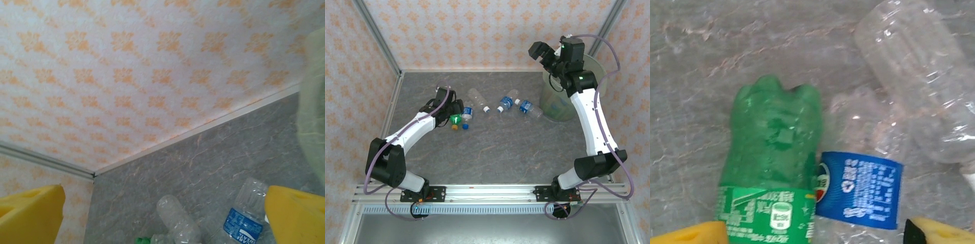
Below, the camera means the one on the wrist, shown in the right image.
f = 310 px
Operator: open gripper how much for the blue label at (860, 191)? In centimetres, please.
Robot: Around 4.6 centimetres, I'd say.
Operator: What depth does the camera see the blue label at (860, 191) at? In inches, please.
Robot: That's 7.0 inches.
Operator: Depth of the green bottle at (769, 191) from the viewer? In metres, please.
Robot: About 0.164 metres from the camera.
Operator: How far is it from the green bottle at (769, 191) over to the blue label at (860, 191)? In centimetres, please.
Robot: They're about 5.4 centimetres apart.
